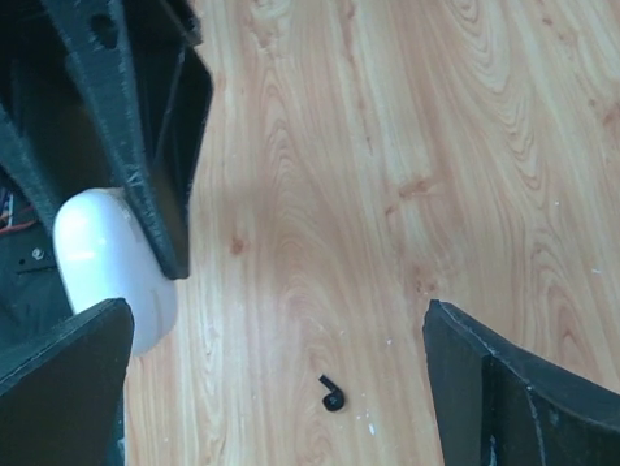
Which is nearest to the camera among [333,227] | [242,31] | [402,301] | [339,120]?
[402,301]

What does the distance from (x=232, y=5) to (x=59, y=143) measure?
19.22 inches

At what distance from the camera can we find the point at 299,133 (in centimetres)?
54.6

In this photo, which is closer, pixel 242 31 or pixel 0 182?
pixel 0 182

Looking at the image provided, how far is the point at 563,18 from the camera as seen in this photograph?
0.54 m

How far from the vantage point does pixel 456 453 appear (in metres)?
0.11

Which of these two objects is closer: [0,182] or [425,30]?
[0,182]

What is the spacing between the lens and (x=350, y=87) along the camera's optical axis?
21.84 inches

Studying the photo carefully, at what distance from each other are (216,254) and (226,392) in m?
0.13

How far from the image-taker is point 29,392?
93mm

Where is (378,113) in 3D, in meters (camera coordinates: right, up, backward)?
(0.065, 0.113, -0.539)

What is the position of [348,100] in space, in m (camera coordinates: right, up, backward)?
(0.038, 0.128, -0.549)

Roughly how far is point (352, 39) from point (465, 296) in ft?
0.94

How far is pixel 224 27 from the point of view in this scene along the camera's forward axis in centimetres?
61.1

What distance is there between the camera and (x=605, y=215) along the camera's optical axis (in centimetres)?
46.6

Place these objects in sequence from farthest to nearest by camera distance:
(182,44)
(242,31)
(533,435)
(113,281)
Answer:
1. (242,31)
2. (182,44)
3. (113,281)
4. (533,435)

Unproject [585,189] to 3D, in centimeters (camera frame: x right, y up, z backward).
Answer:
(23.2, 3.7, -47.7)

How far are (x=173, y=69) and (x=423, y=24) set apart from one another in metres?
0.44

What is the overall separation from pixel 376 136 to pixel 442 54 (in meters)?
0.11

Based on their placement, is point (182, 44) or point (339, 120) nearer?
point (182, 44)

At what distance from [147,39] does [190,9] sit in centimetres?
2.7

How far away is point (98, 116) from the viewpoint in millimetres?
161

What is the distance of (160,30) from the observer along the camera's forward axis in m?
0.18
